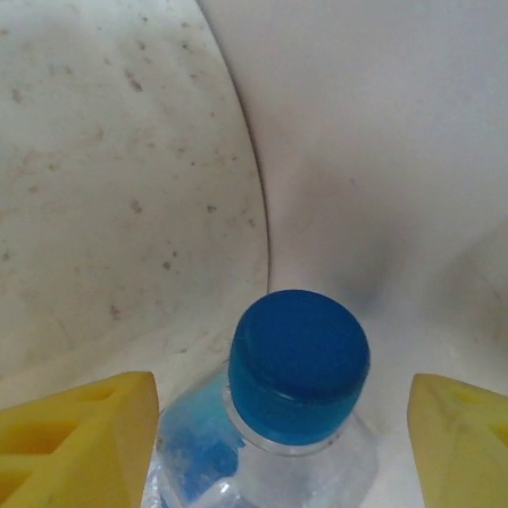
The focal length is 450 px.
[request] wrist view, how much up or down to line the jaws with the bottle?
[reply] 8 mm down.
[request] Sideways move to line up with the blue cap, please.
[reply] 3 mm to the right.
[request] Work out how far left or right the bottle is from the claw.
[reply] 3 mm to the left.
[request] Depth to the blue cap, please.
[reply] About 90 mm.
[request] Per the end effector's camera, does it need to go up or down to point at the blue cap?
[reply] Up.
